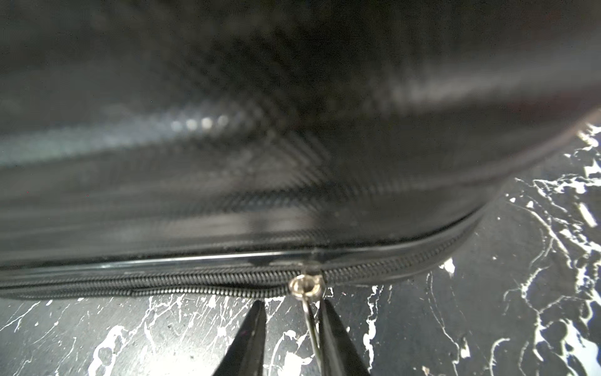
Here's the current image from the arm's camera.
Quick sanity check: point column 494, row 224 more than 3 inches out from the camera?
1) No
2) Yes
2
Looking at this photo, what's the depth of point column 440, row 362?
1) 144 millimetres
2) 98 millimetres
1
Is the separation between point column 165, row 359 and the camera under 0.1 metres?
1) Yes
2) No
2
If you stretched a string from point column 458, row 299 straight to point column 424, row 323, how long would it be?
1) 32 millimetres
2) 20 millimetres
1
